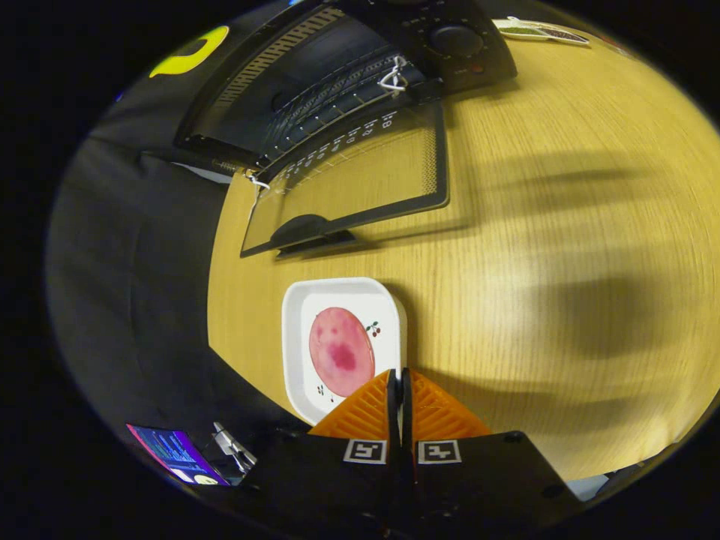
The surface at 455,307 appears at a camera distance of 149 mm.
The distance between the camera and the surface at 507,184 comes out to 127 mm.
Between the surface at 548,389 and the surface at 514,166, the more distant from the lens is the surface at 514,166.
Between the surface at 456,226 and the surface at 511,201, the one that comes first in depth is the surface at 511,201.
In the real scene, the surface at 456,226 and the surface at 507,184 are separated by 48 mm, point to point.
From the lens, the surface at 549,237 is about 108 mm away.
